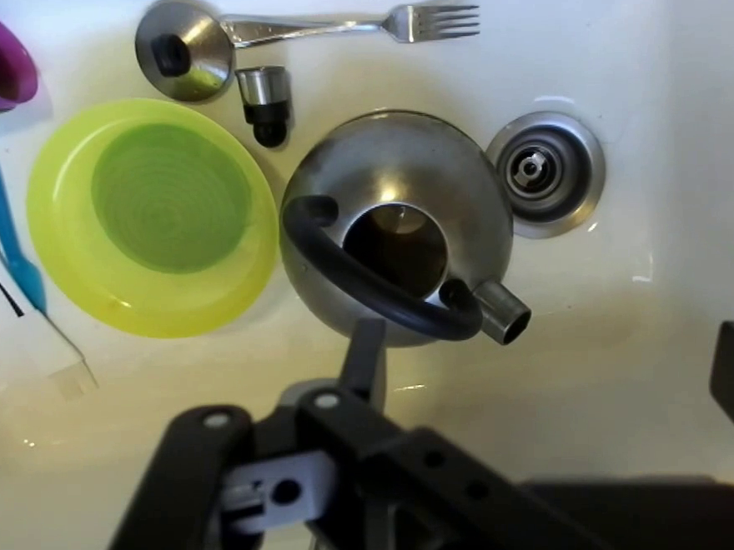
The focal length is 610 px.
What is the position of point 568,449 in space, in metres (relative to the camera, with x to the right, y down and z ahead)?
(0.182, 0.158, 0.537)

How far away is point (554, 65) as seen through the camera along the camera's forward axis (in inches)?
19.62

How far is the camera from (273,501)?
11.6 centimetres

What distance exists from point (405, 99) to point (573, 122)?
0.477ft

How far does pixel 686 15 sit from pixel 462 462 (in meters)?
0.489

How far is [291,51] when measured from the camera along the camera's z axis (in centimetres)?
51.0

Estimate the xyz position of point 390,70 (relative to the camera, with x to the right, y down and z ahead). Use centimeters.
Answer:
(2.1, -17.0, 50.9)

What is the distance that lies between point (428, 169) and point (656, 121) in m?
0.222

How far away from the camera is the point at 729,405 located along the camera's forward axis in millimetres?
143

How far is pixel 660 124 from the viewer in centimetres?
50.2

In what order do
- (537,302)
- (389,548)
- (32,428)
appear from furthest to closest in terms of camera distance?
(32,428) → (537,302) → (389,548)

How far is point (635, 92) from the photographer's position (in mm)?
500

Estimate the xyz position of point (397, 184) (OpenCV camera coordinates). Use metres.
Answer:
(0.022, -0.063, 0.425)

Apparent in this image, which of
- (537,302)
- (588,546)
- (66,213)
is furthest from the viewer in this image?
(537,302)

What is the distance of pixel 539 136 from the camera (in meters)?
0.520

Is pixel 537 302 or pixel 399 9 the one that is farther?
pixel 537 302

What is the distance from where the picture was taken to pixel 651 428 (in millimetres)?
523

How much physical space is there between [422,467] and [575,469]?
1.524 feet

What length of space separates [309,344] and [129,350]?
0.167 meters

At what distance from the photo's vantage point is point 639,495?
0.089 meters

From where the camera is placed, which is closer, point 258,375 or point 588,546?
point 588,546

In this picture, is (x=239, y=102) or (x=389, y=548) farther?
(x=239, y=102)

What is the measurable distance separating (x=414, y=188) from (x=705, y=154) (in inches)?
9.36
